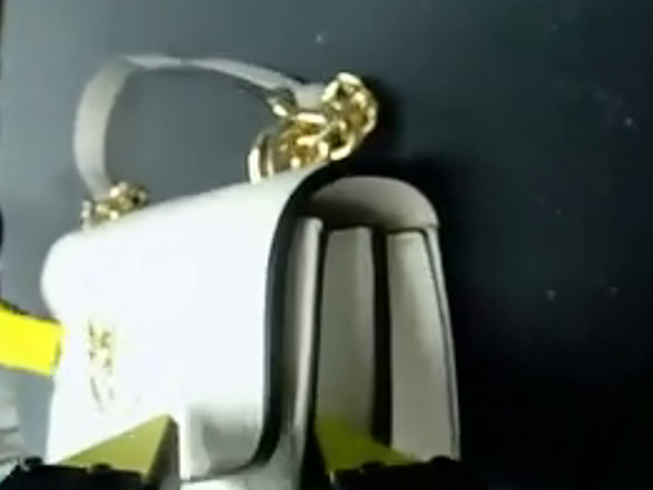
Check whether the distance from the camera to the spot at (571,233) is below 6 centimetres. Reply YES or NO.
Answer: NO
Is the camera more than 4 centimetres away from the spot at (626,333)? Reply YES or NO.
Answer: YES
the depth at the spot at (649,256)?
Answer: 8.6 centimetres
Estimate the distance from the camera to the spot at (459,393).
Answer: 12.2 centimetres
